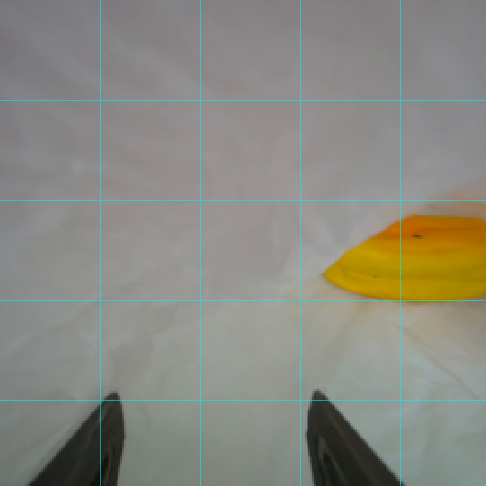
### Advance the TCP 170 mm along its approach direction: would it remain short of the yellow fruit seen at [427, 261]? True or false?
False

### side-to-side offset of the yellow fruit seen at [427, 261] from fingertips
Right by 137 mm

